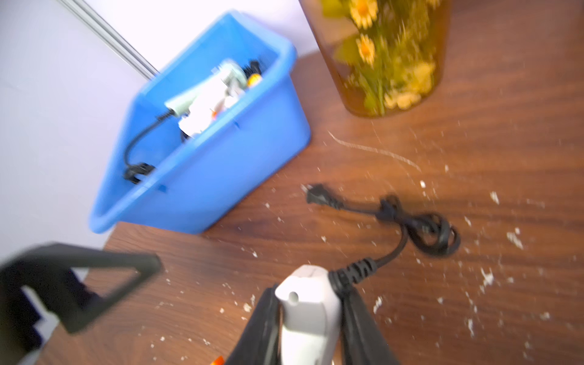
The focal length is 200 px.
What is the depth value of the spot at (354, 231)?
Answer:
Close to 22.9 centimeters.
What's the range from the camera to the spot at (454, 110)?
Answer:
Its depth is about 24.4 centimeters.
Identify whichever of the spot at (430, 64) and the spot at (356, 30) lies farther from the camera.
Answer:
I'd go with the spot at (430, 64).
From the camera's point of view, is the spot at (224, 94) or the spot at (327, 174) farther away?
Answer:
Looks like the spot at (224, 94).
